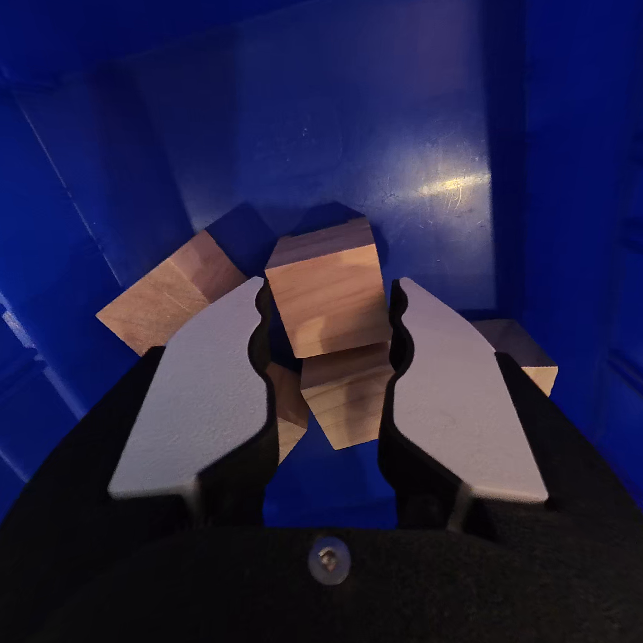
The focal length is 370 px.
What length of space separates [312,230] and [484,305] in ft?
0.29

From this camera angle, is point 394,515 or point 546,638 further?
point 394,515

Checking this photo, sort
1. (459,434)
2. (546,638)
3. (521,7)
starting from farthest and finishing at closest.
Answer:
(521,7) → (459,434) → (546,638)

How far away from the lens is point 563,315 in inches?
5.61

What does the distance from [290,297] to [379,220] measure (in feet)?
0.18

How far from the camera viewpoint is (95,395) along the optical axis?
15.3 cm

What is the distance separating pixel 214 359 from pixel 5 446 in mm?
83

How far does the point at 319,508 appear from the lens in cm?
24.7

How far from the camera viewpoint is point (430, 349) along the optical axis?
0.09 m

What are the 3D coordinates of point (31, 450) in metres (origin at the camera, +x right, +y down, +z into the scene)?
(-0.096, 0.042, 0.127)

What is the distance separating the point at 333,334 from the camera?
0.445 ft

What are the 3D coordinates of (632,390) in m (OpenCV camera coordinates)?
(0.102, 0.022, 0.118)

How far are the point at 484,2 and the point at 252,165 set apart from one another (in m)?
0.10

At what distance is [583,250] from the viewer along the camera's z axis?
0.400 ft

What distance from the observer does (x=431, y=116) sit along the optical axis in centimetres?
13.3

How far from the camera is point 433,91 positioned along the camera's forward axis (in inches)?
5.07

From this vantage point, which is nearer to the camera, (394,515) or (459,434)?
(459,434)

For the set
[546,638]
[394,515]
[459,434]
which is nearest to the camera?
[546,638]

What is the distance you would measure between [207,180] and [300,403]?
10.3 centimetres

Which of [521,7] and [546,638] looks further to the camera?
[521,7]

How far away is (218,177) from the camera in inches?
5.77

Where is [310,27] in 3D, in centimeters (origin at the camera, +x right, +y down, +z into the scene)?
(-0.4, -10.1, 12.0)

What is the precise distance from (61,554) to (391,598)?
47 mm
